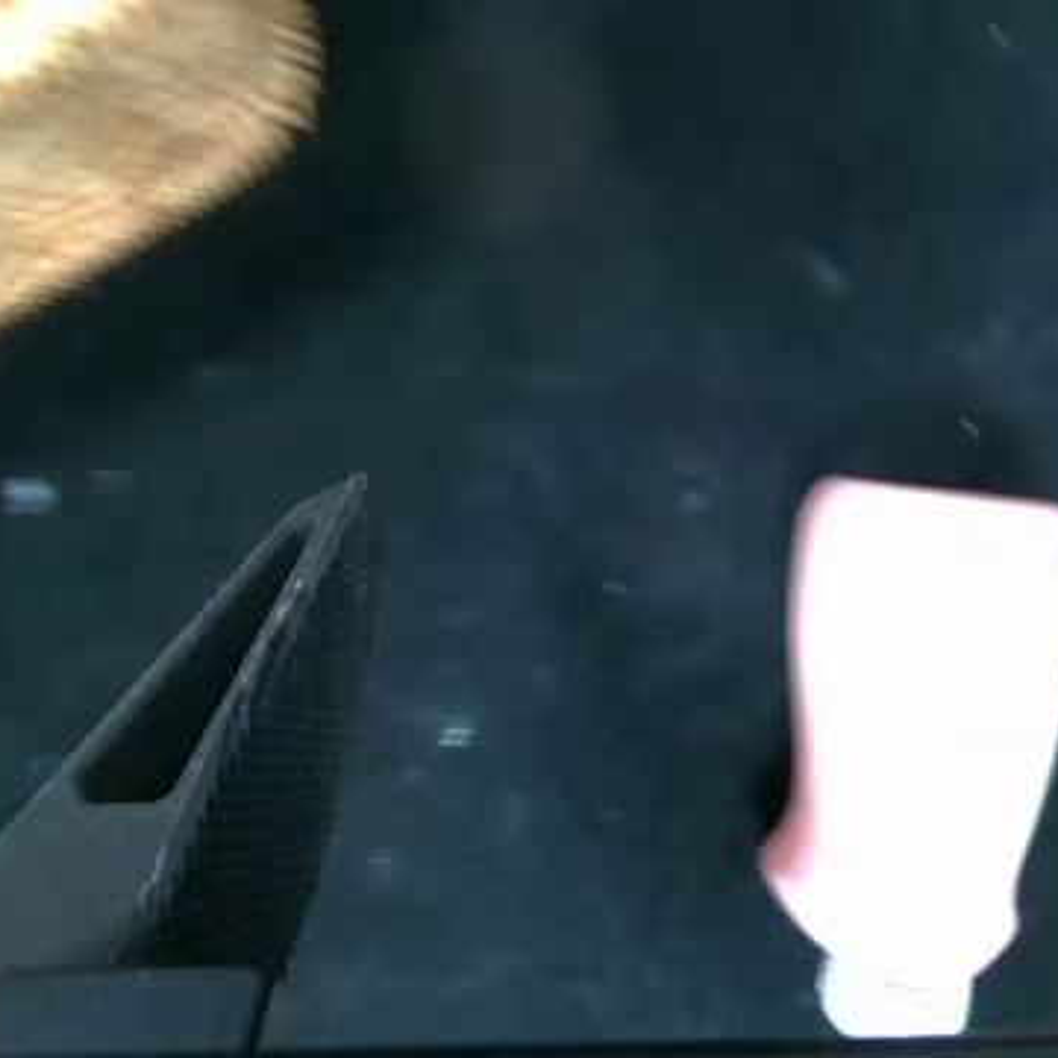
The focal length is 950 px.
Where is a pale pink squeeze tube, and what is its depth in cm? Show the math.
Location: (938, 574)
Opposite edges: (793, 751), (1047, 777)
Size in pixels = √((1047 - 793)² + (777 - 751)²) = 255 px
True size ≈ 4.7 cm
Depth = focal length × true size / size in pixels = 950 × 4.7 / 255 = 17.5 cm
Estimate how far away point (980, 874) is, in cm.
17.7
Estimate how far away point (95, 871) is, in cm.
6.8
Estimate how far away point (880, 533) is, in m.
0.167
